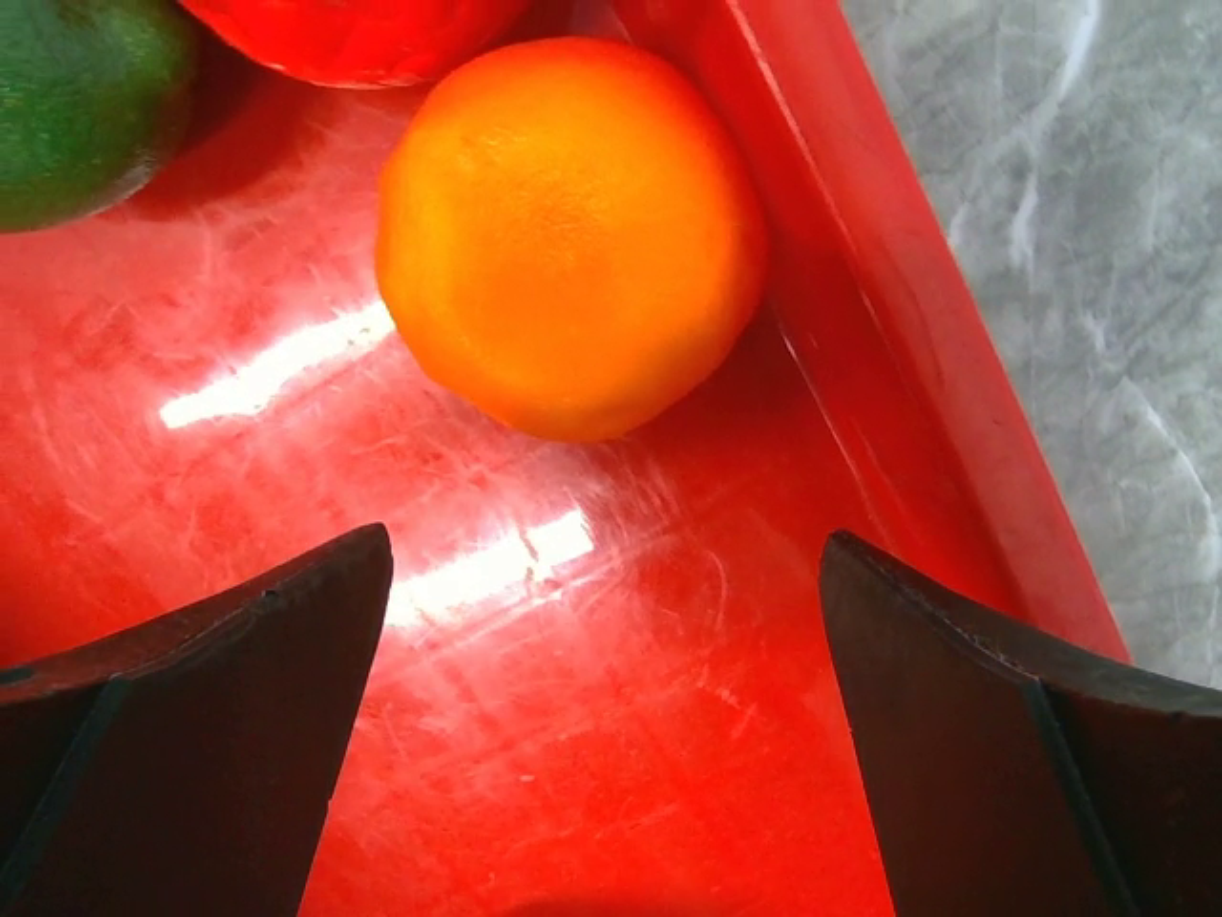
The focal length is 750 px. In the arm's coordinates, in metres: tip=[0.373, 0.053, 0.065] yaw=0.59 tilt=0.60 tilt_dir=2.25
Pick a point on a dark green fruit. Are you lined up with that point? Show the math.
Dark green fruit: at (77, 98)
Going straight down, the gripper lands at: (619, 475)
Error right in the picture: about -0.090 m
Error up in the picture: about 0.083 m
Picture right, in the arm's axes = (cos(yaw), sin(yaw)) = (cos(0.59), sin(0.59)) = (0.831, 0.556)
Picture up, in the arm's axes = (-sin(yaw), cos(yaw)) = (-0.556, 0.831)
Move = error right * picture right + error up * picture up = -0.090 * (0.831, 0.556) + 0.083 * (-0.556, 0.831) = (-0.121, 0.019) m
New position = tip + move = (0.373, 0.053) + (-0.121, 0.019) = (0.252, 0.072) m
Distance to move = sqrt((-0.121)^2 + 0.019^2) = 0.122 m
Lined up (within 0.02 m)? 0.122 >= 0.02, so no
